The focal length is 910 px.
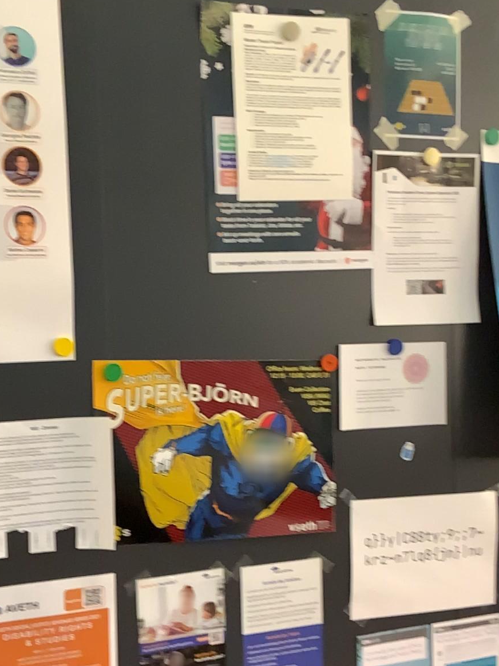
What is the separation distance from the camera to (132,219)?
4.68 feet

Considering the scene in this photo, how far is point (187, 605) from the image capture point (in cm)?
147

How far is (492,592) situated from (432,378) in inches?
16.7

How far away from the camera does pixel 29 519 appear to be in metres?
1.36

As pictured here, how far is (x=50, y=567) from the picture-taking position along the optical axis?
4.51ft

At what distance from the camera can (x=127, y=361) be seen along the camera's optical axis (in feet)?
4.68

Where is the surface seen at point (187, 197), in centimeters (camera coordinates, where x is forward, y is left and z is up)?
(146, 10, 21)

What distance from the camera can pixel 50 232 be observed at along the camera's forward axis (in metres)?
1.36

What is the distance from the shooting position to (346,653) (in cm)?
158

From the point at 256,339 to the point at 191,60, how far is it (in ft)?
1.49

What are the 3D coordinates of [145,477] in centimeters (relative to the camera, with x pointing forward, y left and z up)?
(143, 17, -23)

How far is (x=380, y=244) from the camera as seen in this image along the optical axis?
5.21 feet

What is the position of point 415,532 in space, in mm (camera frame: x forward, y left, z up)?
(1625, -295, -356)

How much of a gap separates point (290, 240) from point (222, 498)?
0.44 m

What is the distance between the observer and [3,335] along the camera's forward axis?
134 cm

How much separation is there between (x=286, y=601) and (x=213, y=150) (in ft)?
2.48

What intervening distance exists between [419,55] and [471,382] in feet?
1.89
